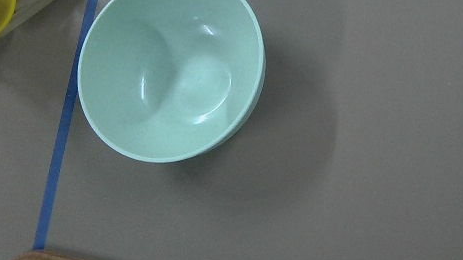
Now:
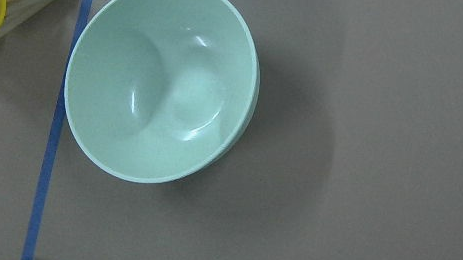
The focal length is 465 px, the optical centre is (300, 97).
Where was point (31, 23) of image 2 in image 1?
[39, 18]
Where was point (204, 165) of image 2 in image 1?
[215, 144]
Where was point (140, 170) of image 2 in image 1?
[153, 151]
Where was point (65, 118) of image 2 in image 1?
[76, 106]
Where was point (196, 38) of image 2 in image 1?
[204, 27]
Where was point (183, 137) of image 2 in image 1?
[191, 122]
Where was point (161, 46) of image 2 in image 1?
[168, 36]
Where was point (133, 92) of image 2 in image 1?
[142, 79]
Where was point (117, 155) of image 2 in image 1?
[130, 138]
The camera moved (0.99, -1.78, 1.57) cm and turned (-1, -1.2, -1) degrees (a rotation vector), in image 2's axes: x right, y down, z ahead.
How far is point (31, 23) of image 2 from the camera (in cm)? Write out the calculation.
Same point in image 1: (39, 18)
Lens distortion: small
Corrected for the turn = (39, 18) rotated by (1, 1.2, 1) degrees = (52, 6)
Parallax in x = 52 - 31 = 21 px
Pixels from centre = 52 - 300 = -248 px
Depth = (focal length × move right - pixels from centre × move ahead) / parallax = (465 × 0.99 - (-248) × 1.57) / 21 = (460.35 - (-389.36)) / 21 = 849.71 / 21 = 40.5 cm
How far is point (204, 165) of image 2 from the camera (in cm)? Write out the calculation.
Same point in image 1: (215, 144)
Lens distortion: small
Corrected for the turn = (215, 144) rotated by (1, 1.2, 1) degrees = (224, 134)
Parallax in y = 134 - 165 = -31 px
Pixels from centre = 134 - 97 = 37 px
Depth = (focal length × move down - pixels from centre × move ahead) / parallax = (465 × (-1.78) - 37 × 1.57) / (-31) = (-827.7 - 58.09) / (-31) = -885.79 / (-31) = 28.6 cm
